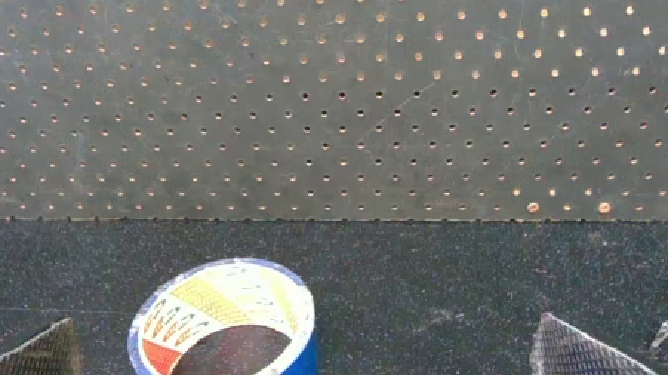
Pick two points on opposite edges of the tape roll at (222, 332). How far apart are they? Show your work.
Real size ≈ 9.0 cm
Opposite edges: (129, 353), (317, 344)
Apparent size = sqrt((317 - 129)^2 + (353 - 344)^2) = 188 px
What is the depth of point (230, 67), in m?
0.335
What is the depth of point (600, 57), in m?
0.306
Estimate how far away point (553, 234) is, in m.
0.352
